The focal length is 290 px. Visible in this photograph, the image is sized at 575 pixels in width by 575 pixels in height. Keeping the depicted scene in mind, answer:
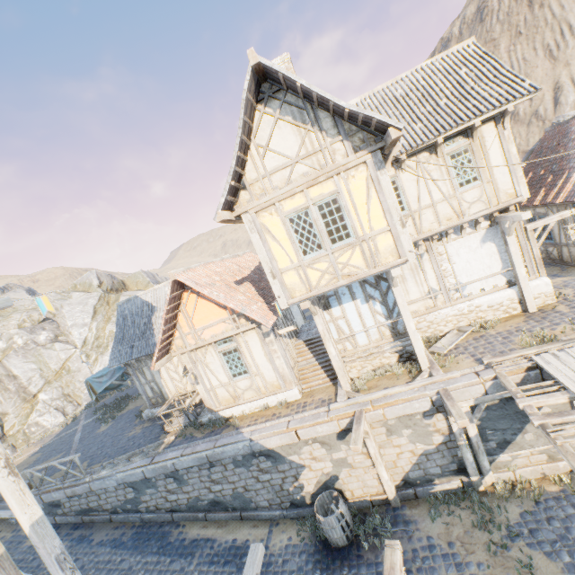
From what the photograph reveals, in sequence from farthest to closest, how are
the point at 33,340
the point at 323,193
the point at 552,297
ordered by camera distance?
1. the point at 33,340
2. the point at 552,297
3. the point at 323,193

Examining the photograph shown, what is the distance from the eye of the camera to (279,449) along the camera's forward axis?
385 inches

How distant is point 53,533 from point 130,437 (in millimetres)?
9710

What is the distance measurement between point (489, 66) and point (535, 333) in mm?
9121

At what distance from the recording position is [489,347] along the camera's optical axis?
954 cm

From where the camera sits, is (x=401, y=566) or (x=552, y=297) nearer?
(x=401, y=566)

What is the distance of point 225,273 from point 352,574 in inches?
422

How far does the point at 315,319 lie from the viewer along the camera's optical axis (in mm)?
9727

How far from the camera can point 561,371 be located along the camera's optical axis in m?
7.00

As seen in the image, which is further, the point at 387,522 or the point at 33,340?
the point at 33,340

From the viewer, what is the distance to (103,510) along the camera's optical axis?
38.9 ft

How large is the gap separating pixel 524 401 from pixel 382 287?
4.87 meters

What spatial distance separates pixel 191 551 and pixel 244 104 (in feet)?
45.7

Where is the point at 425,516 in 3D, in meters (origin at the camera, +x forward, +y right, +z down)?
(8.56, 4.11, 6.81)

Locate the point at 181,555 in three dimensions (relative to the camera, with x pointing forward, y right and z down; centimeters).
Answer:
(979, -363, 913)

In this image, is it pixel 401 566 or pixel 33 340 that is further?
pixel 33 340

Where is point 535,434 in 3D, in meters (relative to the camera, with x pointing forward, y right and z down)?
(8.20, 7.06, 4.19)

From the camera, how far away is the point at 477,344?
32.6 feet

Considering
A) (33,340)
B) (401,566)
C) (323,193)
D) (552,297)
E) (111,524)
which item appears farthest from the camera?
(33,340)

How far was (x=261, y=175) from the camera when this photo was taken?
794cm

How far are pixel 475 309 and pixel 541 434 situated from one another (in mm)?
4411

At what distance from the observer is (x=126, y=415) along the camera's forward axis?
57.7 ft

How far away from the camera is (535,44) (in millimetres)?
48906
